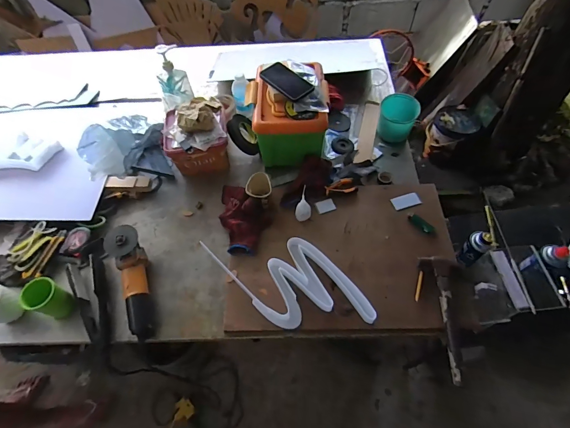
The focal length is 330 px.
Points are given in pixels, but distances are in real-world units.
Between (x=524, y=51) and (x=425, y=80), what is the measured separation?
48.1cm

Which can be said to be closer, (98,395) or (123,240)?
(123,240)

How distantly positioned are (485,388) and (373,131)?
1152 millimetres

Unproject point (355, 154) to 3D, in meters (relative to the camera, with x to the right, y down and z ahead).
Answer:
(0.226, -0.192, 1.055)

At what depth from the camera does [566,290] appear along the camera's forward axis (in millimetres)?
957

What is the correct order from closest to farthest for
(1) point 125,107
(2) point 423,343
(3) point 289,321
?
1. (3) point 289,321
2. (1) point 125,107
3. (2) point 423,343

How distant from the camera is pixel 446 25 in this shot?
1760 mm

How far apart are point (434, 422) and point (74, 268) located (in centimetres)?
140.6

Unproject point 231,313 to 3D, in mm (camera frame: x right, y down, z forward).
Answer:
(-131, 243, 800)

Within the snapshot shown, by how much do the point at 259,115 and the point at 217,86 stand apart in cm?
47.5

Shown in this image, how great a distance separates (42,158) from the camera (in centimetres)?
103.9

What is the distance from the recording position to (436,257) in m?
0.822

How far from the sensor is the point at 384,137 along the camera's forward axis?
1.077 meters

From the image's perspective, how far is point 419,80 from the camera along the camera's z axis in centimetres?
180.9

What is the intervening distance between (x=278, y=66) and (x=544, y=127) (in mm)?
1578

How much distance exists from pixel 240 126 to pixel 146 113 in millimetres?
398

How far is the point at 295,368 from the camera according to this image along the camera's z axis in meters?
1.474

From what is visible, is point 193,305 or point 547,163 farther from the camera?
point 547,163

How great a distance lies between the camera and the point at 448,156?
168.8 cm

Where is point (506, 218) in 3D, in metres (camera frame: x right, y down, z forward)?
(0.898, 0.020, 1.319)

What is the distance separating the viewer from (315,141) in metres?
0.938

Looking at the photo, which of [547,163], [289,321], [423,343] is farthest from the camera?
[547,163]

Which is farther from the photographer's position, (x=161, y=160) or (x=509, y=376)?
(x=509, y=376)
